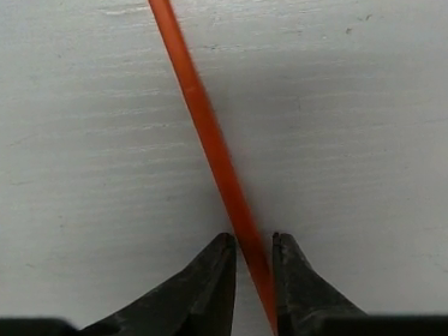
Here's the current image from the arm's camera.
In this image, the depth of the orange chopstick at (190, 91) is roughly 13.6 cm.
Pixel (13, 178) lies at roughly 14.4 cm from the camera.
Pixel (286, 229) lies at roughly 14.9 cm from the camera.
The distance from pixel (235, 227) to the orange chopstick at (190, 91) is 4.4 cm.
